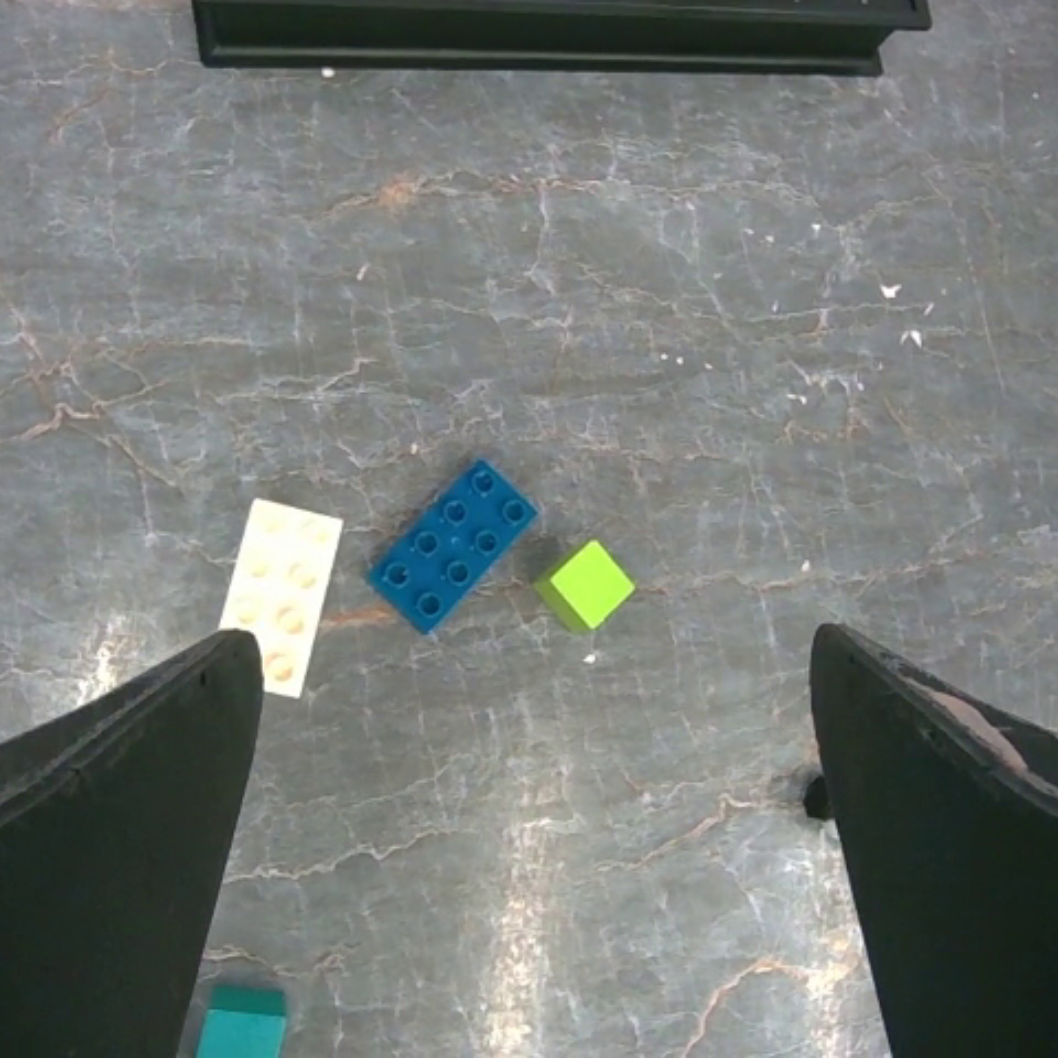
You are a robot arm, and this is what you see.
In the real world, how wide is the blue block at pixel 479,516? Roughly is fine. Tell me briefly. I'd say 32 millimeters.
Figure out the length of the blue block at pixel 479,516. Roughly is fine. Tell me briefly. 64 millimeters end to end.
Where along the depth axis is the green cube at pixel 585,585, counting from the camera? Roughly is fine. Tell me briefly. Looks like 354 millimeters.
